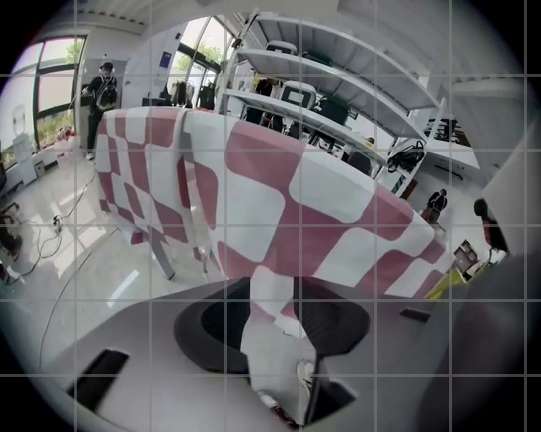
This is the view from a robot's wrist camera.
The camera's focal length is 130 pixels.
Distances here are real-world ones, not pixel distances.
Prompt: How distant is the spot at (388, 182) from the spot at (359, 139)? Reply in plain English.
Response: 94.3 cm

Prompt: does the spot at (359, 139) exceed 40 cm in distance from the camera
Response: yes

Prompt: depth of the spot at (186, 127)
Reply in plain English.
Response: 11.0 cm, roughly.

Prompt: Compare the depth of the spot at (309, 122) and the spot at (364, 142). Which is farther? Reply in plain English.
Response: That would be the spot at (309, 122).

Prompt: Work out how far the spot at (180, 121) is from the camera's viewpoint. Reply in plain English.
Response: The spot at (180, 121) sits about 10.3 cm away.

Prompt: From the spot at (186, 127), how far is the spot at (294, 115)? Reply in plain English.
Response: 144.5 cm

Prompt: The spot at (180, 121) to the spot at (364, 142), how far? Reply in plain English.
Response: Close to 125.1 cm.

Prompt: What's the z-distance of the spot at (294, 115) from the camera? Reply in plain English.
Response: Approximately 114.2 cm.

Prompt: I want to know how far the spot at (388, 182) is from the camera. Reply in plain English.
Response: It's roughly 129.3 cm from the lens.

